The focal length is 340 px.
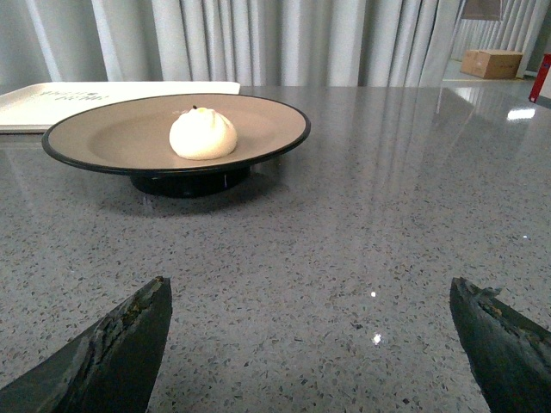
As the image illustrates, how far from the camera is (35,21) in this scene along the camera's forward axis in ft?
2.11

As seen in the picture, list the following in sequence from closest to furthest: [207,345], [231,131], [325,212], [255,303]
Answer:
[207,345] < [255,303] < [325,212] < [231,131]

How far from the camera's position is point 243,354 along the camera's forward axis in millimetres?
156

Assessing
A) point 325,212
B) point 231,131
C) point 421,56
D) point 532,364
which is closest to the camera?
point 532,364

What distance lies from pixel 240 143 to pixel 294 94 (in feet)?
1.22

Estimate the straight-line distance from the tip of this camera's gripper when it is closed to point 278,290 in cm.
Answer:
9.4

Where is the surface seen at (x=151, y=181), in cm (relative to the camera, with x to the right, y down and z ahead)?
(-10.7, -2.5, 29.4)

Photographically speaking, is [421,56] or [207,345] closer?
[207,345]

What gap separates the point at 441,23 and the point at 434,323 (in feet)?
2.21

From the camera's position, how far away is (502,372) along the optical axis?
80 millimetres

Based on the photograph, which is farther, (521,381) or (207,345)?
(207,345)

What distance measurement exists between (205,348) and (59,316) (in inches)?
3.20

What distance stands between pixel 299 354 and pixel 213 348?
4.0 cm

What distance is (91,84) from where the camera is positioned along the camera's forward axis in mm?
695

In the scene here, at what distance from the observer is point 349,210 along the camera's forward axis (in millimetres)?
271

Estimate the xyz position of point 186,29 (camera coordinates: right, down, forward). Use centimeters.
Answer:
(-17.3, -35.1, 66.0)

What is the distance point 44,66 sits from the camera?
2.324 feet

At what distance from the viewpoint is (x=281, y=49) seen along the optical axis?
0.70 metres

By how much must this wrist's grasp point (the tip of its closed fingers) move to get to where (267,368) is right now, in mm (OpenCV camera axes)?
(-12, 47, 49)

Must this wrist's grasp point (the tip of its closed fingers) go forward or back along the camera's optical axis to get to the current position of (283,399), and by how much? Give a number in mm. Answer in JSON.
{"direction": "forward", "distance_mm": 37}

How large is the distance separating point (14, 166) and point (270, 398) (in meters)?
0.36

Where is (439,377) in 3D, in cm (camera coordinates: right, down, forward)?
(7.0, 7.2, 14.6)

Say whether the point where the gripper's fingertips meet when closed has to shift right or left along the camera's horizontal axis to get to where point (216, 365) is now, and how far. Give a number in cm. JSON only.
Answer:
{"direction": "left", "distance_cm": 3.4}

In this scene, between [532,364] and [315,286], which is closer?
[532,364]

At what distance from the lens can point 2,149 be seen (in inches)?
15.61

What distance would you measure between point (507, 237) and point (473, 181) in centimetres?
9.5

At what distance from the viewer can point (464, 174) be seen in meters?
0.33
